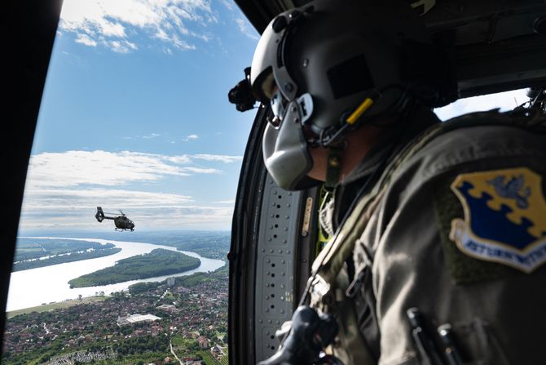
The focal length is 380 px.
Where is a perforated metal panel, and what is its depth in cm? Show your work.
Location: (275, 264)
Edges: (266, 358), (282, 189)
Apparent size = sqrt((282 - 266)^2 + (358 - 189)^2) = 170 px
Physical size: about 60.0 cm
Distance = focal length * physical size / apparent size = 380 * 60.0 / 170 = 134.1 cm
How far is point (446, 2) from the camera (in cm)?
106.9
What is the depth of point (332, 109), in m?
0.74
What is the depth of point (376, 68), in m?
0.73
